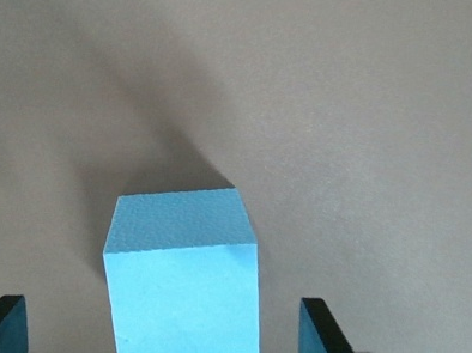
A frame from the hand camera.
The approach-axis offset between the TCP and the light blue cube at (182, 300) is 2 cm.
